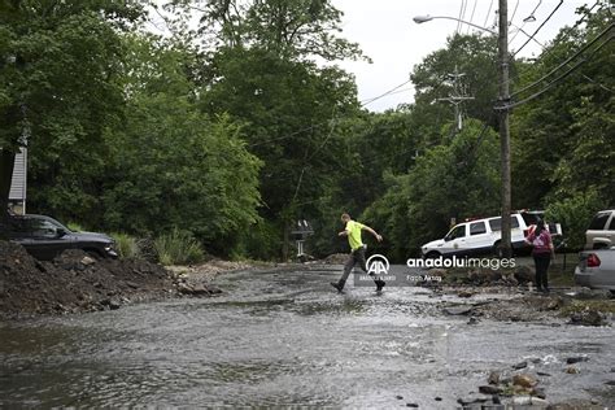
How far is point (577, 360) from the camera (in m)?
8.727
